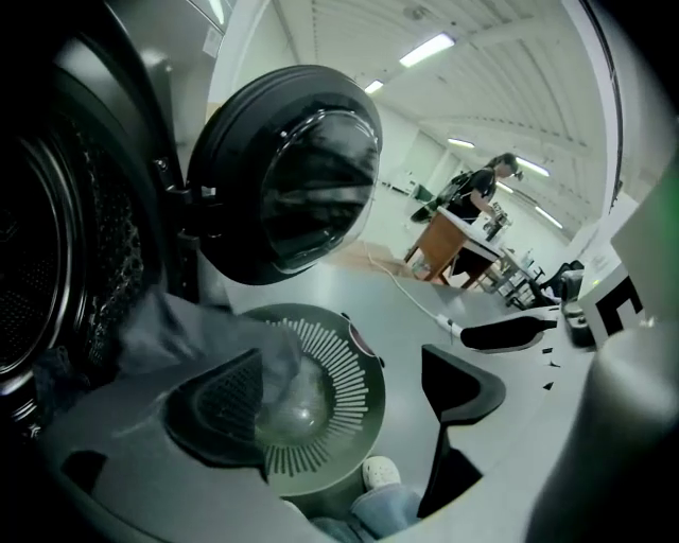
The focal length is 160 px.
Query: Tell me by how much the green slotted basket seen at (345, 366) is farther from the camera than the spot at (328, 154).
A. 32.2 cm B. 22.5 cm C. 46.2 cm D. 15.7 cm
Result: D.
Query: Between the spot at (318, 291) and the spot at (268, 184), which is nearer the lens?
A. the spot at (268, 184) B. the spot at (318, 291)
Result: A.
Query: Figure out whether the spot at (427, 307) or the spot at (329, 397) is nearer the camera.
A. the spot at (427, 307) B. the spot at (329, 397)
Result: B.
